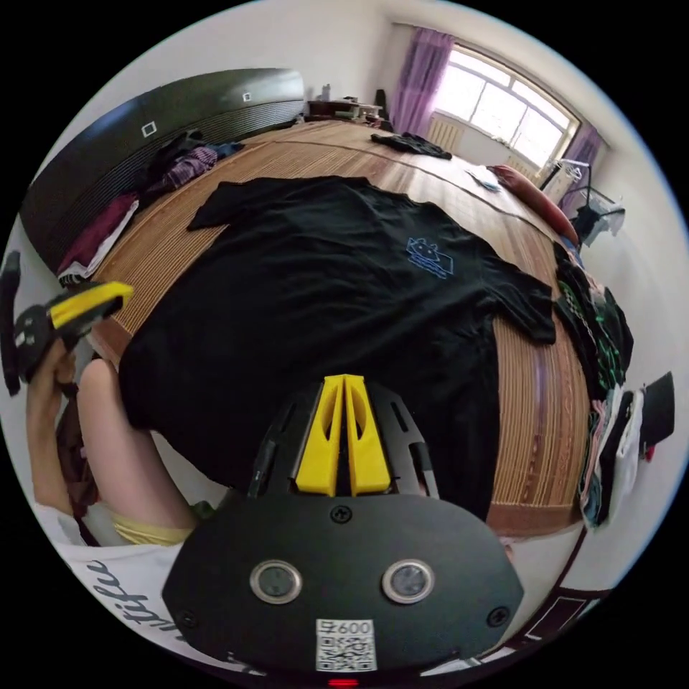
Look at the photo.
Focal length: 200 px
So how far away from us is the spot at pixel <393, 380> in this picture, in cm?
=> around 27.3 centimetres
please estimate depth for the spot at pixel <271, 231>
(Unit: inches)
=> around 13.6 inches
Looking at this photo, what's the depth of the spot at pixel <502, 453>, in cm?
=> around 24.9 centimetres
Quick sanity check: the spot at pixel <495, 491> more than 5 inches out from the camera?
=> yes
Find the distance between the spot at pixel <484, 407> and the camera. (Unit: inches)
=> around 10.5 inches
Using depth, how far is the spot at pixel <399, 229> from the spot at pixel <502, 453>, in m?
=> around 0.485 metres
